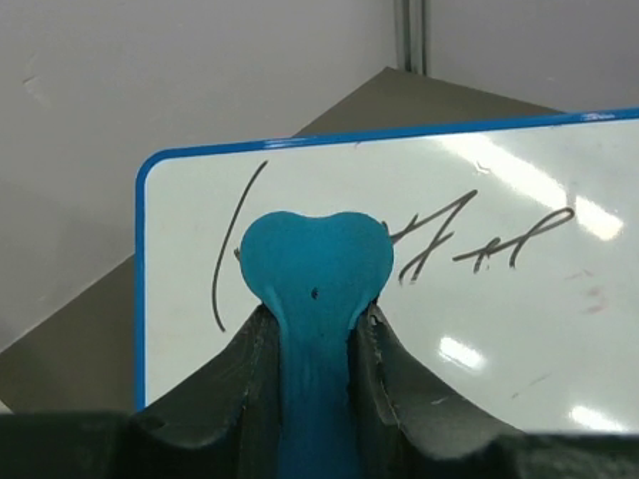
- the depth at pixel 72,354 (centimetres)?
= 42.4
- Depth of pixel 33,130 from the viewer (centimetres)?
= 39.8
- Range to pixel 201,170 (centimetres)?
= 32.1
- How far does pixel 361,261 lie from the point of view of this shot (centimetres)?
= 12.6
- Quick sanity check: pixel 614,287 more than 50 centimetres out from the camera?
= no
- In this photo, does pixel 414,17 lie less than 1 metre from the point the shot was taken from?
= yes
